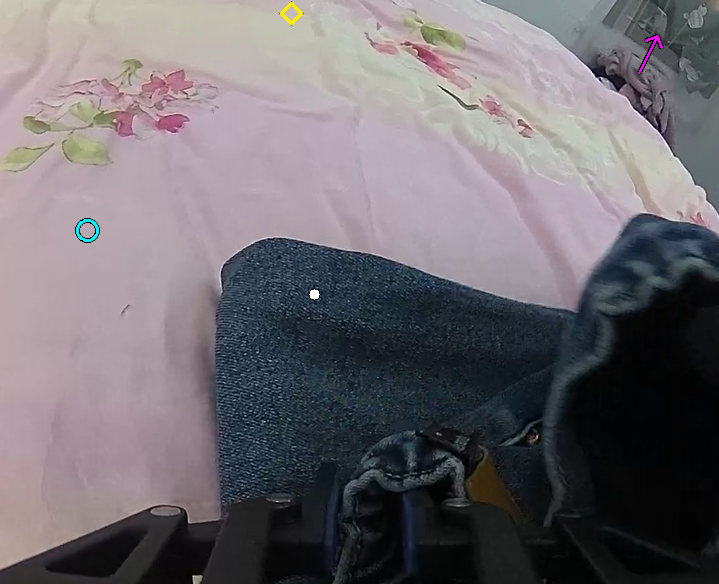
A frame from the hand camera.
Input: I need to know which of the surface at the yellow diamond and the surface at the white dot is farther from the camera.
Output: The surface at the yellow diamond.
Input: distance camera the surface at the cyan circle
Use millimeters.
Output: 225 millimeters.
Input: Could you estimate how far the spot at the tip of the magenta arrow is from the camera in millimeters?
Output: 1959 millimeters.
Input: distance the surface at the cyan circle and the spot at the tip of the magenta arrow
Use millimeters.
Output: 2563 millimeters.
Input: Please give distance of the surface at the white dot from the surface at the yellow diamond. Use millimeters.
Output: 392 millimeters.
